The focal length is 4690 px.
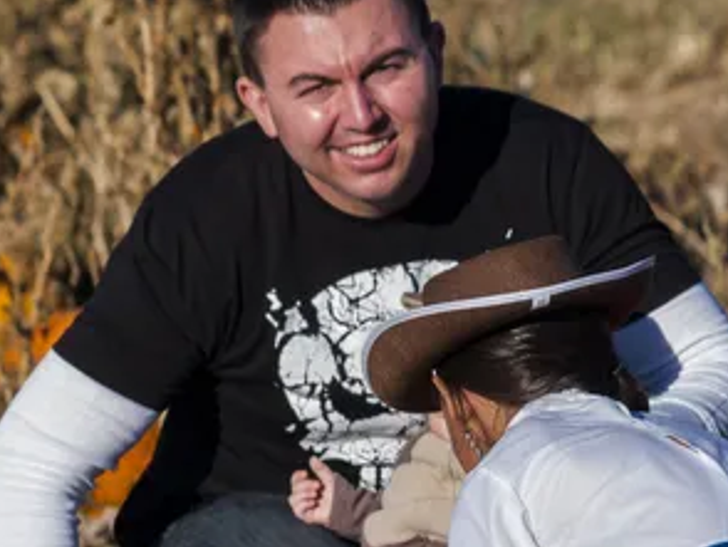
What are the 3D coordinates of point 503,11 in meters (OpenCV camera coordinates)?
(0.40, -0.75, 13.45)

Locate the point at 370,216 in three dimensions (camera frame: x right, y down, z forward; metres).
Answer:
(0.01, -0.09, 7.07)

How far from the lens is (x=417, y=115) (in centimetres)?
678

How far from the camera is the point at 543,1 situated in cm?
2272

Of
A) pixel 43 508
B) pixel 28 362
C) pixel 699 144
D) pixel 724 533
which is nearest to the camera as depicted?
pixel 724 533

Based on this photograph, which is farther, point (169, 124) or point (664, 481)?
point (169, 124)

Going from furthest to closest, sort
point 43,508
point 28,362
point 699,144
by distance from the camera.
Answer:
1. point 699,144
2. point 28,362
3. point 43,508

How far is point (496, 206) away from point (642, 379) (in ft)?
1.13

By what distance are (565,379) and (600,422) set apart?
0.86 ft

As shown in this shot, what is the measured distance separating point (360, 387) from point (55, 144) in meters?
5.32

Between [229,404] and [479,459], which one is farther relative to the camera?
[229,404]

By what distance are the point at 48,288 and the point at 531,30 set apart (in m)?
9.15

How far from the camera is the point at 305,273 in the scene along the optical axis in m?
7.09

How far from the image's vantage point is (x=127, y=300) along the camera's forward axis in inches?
273

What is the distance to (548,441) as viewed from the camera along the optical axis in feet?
18.0

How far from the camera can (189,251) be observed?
6.99 meters

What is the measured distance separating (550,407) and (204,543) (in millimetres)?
1410

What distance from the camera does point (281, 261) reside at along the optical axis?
7.06 metres

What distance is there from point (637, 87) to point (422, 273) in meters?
11.6

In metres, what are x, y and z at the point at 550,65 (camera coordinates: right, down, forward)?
(0.64, -0.71, 15.97)

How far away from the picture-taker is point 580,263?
7079mm

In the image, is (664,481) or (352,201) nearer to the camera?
(664,481)

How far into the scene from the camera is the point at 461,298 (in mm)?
5852
